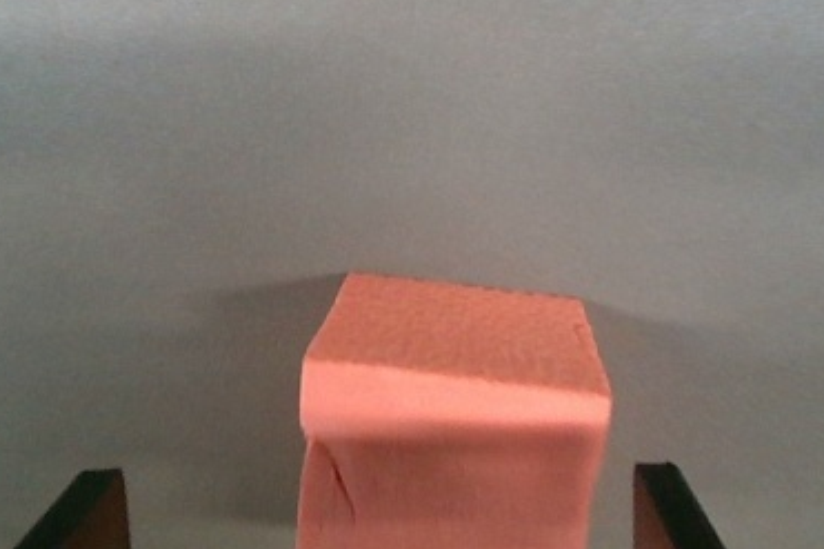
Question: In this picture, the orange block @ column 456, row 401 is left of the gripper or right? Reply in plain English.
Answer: Relative to the gripper, the orange block @ column 456, row 401 is on the right.

